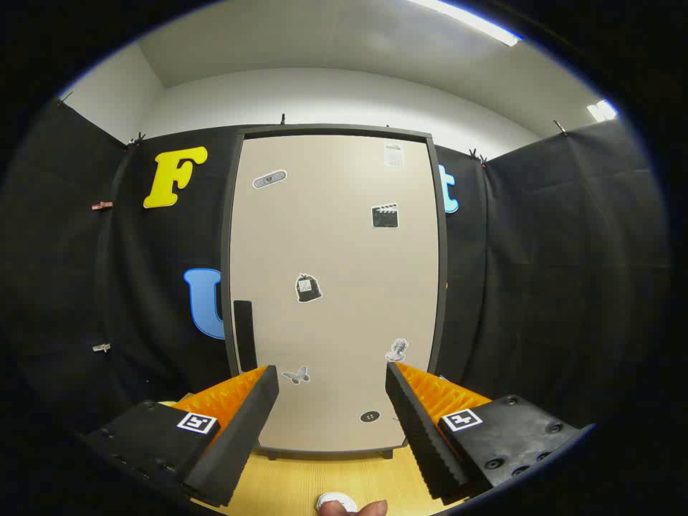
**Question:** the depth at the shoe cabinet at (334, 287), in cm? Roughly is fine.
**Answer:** Approximately 38 cm.

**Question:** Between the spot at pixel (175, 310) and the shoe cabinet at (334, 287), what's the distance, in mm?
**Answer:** The distance is about 745 mm.

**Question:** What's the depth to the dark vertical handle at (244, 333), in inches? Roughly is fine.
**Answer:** It's 14 in away.

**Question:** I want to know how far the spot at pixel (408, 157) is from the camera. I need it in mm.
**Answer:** Estimated at 411 mm.

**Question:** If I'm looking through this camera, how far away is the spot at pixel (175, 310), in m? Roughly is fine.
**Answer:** It's about 0.73 m away.

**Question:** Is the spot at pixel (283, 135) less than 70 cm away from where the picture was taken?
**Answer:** Yes

